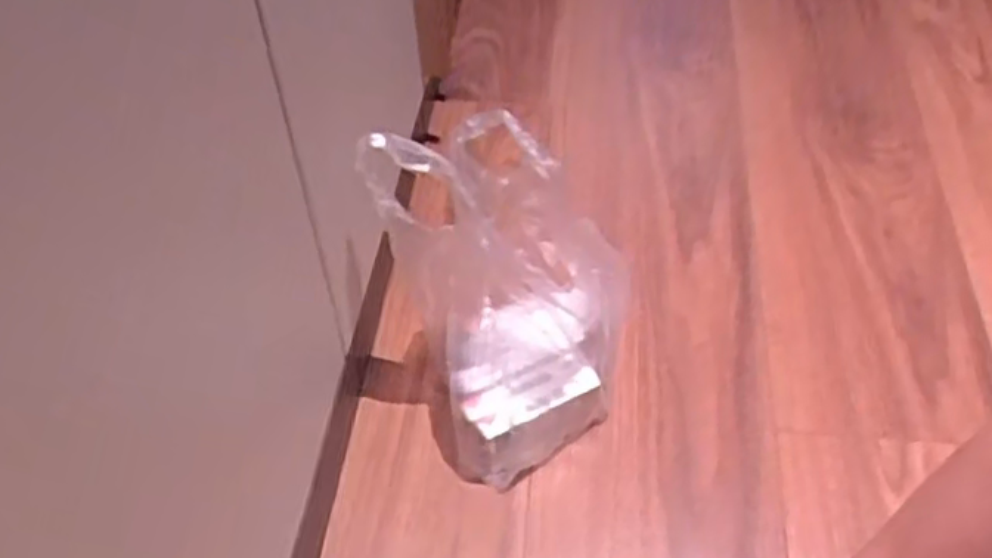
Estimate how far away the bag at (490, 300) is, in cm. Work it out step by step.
Edge pixels: (383, 132), (508, 488)
Physical span ~ 28.8 cm
Apparent span = sqrt((508 - 383)**2 + (488 - 132)**2) = 377 px
Focal length ~ 920 px
Depth = focal length * physical span / apparent span = 920 * 28.8 / 377 = 70.3 cm
